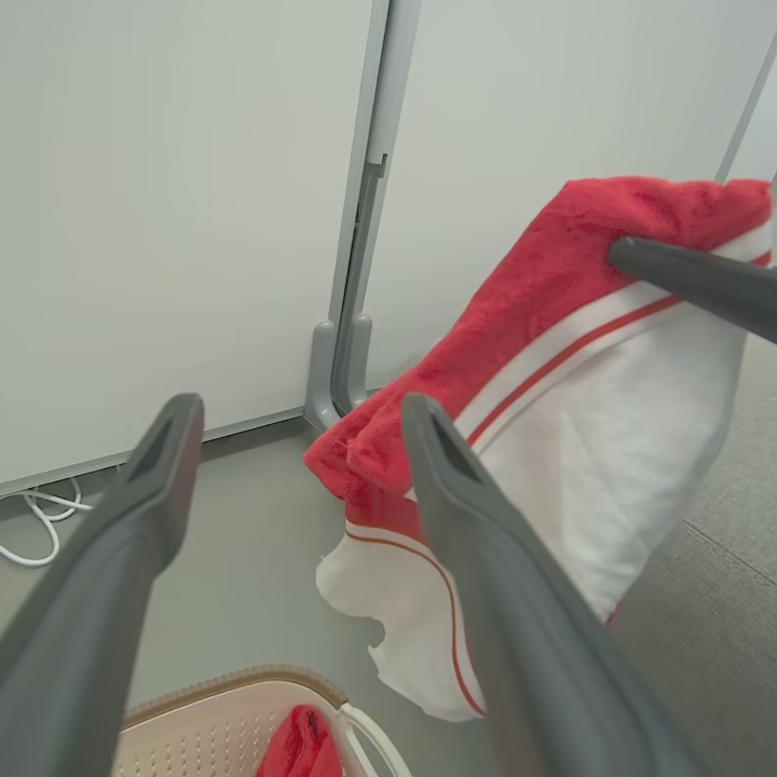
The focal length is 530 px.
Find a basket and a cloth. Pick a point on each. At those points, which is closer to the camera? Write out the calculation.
Basket: at (196, 735), depth ≈ 42.3 cm
Cloth: at (575, 373), depth ≈ 18.1 cm
Compare the depths: 18.1 < 42.3
Closer to the camera: cloth
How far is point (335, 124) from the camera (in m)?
0.708
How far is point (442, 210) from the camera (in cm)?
88.3
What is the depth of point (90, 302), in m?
0.642
